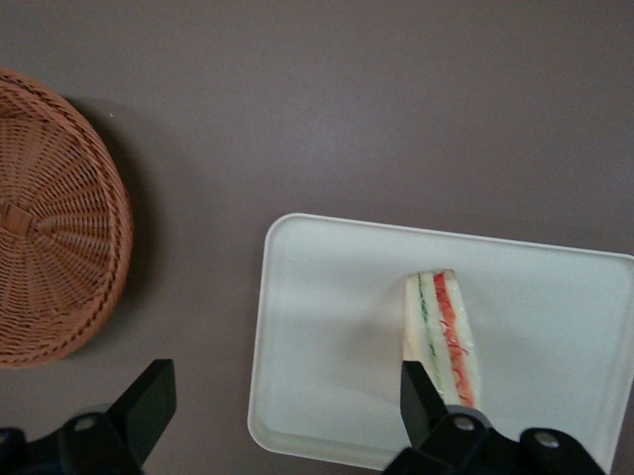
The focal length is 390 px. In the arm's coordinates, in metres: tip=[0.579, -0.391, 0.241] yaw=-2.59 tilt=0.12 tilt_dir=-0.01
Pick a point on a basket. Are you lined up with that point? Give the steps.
Basket: pixel (64, 207)
Spot straight below the gripper: (329, 269)
Error right in the image ≈ -0.277 m
Error up in the image ≈ 0.067 m
Image right, in the arm's axes = (cos(yaw), sin(yaw)) = (cos(-2.59), sin(-2.59)) = (-0.852, -0.524)
Image up, in the arm's axes = (-sin(yaw), cos(yaw)) = (0.524, -0.852)
Move = error right × image right + error up × image up = -0.277 × (-0.852, -0.524) + 0.067 × (0.524, -0.852) = (0.271, 0.088) m
New position = tip + move = (0.579, -0.391) + (0.271, 0.088) = (0.850, -0.303) m
Distance to move = √(0.271² + 0.088²) = 0.285 m
Lined up (within 0.02 m)? 0.285 ≥ 0.02, so no
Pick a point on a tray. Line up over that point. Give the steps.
Tray: pixel (551, 307)
Spot straight below the gripper: (329, 269)
Error right in the image ≈ 0.221 m
Error up in the image ≈ -0.036 m
Image right, in the arm's axes = (cos(yaw), sin(yaw)) = (cos(-2.59), sin(-2.59)) = (-0.852, -0.524)
Image up, in the arm's axes = (-sin(yaw), cos(yaw)) = (0.524, -0.852)
Move = error right × image right + error up × image up = 0.221 × (-0.852, -0.524) + (-0.036) × (0.524, -0.852) = (-0.207, -0.085) m
New position = tip + move = (0.579, -0.391) + (-0.207, -0.085) = (0.372, -0.476) m
Distance to move = √((-0.207)² + (-0.085)²) = 0.224 m
Lined up before the move (within 0.02 m)? 0.224 ≥ 0.02, so no
